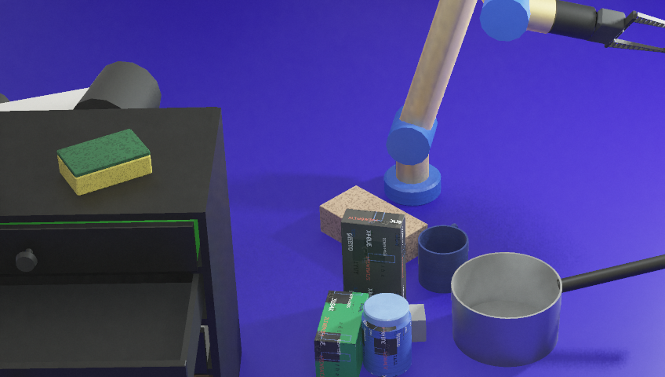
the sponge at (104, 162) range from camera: 7.2 feet
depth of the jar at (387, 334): 8.2 feet
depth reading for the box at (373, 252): 8.5 feet
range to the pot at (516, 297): 8.8 feet
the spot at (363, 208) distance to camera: 9.3 feet
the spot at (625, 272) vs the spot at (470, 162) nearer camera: the spot at (625, 272)
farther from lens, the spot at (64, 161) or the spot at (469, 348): the spot at (469, 348)
